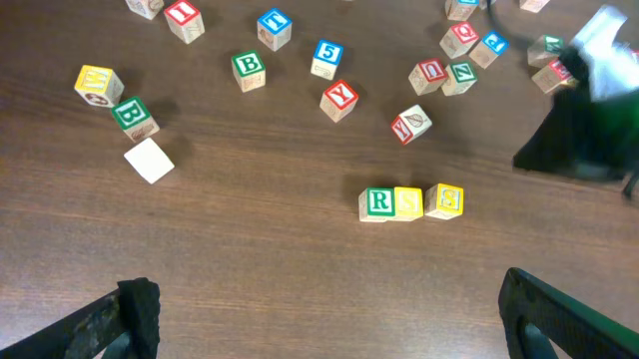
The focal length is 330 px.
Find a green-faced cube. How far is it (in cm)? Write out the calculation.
Pixel: (132, 115)
Endpoints: (122, 128), (147, 111)
Span in pixels = √((147 − 122)² + (128 − 111)²) = 30 px
True span ≈ 3.0 cm
Depth = focal length × true span ÷ span in pixels = 330 × 3.0 ÷ 30 = 33.0 cm
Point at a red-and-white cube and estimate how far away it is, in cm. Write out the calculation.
Pixel: (340, 96)
Endpoints: (325, 113), (351, 87)
Span in pixels = √((351 − 325)² + (113 − 87)²) = 37 px
True span ≈ 4.1 cm
Depth = focal length × true span ÷ span in pixels = 330 × 4.1 ÷ 37 = 36.6 cm
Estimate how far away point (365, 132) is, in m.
0.395
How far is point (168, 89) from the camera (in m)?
0.375
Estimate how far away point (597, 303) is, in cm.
36.9
